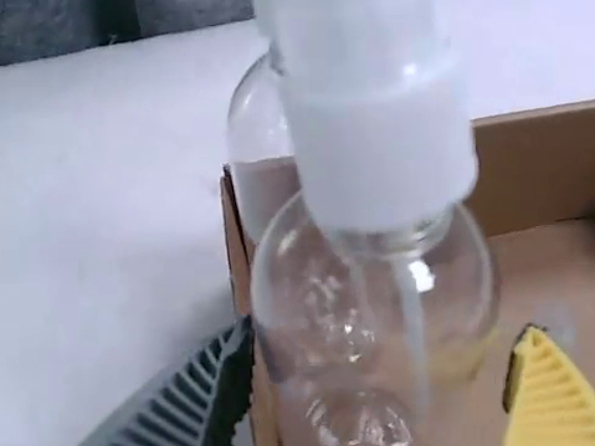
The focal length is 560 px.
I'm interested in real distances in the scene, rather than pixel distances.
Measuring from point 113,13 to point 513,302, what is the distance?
261 mm

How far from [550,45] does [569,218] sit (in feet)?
0.466

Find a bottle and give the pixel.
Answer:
[365, 321]

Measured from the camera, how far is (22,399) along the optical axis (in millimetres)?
180

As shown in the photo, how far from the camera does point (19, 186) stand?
0.253 meters

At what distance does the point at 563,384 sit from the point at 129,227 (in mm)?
177

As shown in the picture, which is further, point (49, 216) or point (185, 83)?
point (185, 83)

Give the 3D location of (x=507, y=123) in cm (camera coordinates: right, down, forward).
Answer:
(6.6, -3.1, 17.8)

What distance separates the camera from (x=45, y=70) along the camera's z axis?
32.0cm

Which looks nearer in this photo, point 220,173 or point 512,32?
point 220,173

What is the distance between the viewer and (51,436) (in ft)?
0.562

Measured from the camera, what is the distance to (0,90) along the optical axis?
1.011 ft

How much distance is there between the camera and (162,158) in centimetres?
26.3

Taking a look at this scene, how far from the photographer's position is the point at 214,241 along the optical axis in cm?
22.5

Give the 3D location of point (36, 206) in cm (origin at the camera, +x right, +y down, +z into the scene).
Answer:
(-11.3, -0.7, 24.3)

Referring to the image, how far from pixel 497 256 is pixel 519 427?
0.121m

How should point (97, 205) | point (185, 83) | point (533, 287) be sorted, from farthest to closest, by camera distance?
point (185, 83) → point (97, 205) → point (533, 287)

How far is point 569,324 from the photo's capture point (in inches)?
7.46
